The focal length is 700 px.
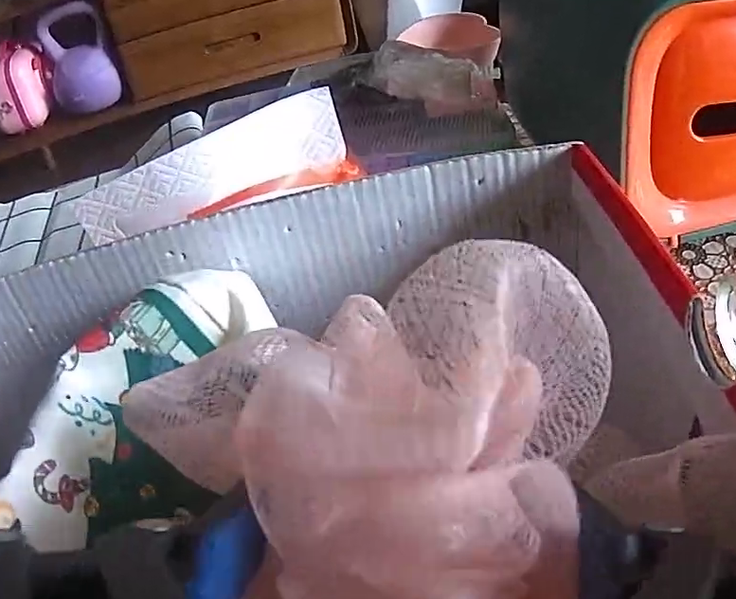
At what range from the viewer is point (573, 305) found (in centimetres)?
13.9

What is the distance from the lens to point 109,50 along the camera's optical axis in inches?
58.39

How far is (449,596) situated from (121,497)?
0.376 feet

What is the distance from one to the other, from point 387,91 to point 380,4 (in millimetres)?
1274

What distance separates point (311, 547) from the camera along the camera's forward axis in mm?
113

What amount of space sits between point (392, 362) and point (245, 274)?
0.130m

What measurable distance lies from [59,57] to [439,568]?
5.433 feet

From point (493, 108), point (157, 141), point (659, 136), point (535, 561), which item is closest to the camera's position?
point (535, 561)

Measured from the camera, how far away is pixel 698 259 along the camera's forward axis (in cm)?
33.4

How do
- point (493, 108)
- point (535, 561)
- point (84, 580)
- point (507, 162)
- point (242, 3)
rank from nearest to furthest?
point (84, 580) < point (535, 561) < point (507, 162) < point (493, 108) < point (242, 3)

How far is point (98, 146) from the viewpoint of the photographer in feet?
5.613

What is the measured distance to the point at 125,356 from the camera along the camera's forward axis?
20.4cm

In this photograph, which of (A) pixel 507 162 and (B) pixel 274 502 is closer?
(B) pixel 274 502

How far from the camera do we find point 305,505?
4.55 inches

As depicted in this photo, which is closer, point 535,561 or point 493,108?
point 535,561

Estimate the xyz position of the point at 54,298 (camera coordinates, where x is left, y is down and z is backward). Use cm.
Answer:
(11.5, -0.1, -24.2)

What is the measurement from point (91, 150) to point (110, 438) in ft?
5.602

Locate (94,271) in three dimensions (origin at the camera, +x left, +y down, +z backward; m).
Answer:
(0.098, -0.011, -0.239)

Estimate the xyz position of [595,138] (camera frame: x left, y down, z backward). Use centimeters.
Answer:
(-10.3, -7.5, -30.7)

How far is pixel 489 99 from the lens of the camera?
0.384 m

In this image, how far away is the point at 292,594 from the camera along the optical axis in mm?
112

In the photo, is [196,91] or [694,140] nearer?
[694,140]

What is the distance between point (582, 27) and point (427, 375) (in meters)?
0.230
